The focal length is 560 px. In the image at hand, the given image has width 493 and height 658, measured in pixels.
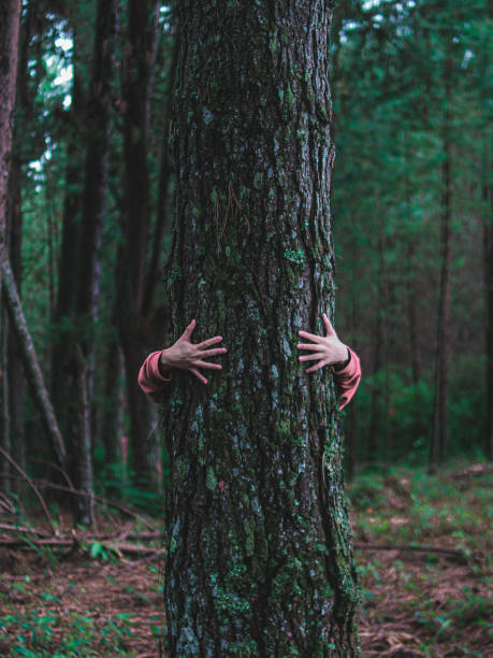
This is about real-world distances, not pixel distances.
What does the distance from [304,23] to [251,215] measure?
36.1 inches

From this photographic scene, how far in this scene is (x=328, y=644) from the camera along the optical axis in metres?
2.29

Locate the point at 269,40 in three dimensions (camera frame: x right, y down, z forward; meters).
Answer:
(0.10, -1.24, 2.40)

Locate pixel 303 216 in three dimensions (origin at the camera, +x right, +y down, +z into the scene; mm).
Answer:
(247, -488, 2420)

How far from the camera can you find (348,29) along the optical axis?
255 inches

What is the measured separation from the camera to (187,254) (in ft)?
8.05

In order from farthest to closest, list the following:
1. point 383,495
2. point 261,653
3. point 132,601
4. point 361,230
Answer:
point 361,230 → point 383,495 → point 132,601 → point 261,653

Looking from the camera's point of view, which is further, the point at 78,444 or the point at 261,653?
the point at 78,444

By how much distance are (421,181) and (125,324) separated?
1137 cm

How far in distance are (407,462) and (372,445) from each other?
1652mm

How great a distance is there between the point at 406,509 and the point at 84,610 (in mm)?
5723

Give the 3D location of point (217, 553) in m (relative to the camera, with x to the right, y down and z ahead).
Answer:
(-0.12, 0.91, 2.27)

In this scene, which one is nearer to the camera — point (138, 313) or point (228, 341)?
point (228, 341)

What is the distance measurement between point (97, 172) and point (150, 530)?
4.40 m

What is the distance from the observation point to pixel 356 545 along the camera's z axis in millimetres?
5836

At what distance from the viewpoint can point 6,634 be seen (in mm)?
3244

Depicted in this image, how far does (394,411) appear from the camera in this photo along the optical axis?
69.1 ft

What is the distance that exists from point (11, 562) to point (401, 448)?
59.5 ft

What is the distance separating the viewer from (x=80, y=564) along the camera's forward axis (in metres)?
4.98

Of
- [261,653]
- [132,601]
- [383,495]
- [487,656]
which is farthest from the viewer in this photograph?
[383,495]

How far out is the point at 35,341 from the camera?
63.3ft

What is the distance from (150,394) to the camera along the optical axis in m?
2.72
